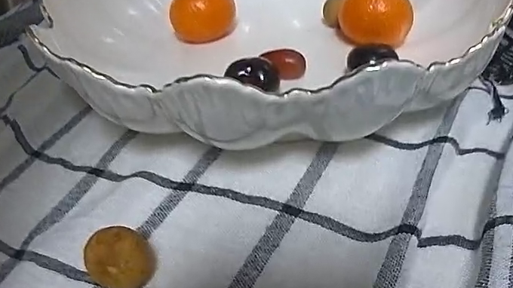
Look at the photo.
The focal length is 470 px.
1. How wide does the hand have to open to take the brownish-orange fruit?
0.029 meters
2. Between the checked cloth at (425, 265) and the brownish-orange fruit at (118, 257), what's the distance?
0.119 meters
